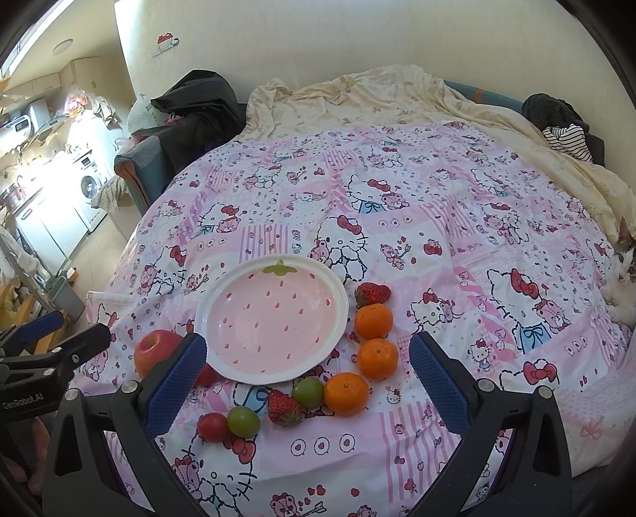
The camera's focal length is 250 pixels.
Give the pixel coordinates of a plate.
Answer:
(272,317)
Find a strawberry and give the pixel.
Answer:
(372,293)
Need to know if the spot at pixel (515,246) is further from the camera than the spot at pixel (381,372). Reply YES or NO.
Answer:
YES
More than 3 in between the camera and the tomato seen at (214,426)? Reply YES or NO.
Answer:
YES
